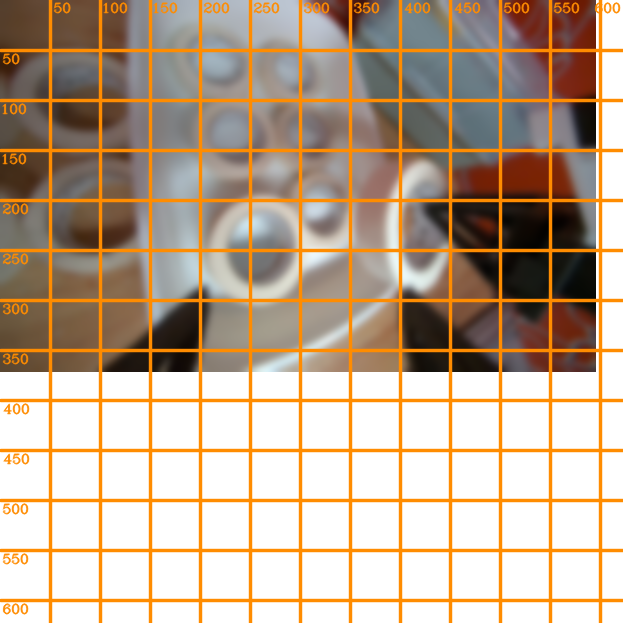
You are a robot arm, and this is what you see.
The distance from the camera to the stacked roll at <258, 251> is 0.31 meters.
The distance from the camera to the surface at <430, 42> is 0.35 meters.
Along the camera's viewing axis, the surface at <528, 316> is 0.16 meters out.
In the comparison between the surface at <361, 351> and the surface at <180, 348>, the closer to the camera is the surface at <180, 348>.
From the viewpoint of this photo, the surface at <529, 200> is 0.19 meters away.
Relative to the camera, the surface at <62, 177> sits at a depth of 0.21 meters.
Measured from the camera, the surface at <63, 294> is 0.22 meters away.
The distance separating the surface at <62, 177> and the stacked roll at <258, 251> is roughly 0.23 meters.
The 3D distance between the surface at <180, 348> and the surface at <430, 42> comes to 0.47 meters.
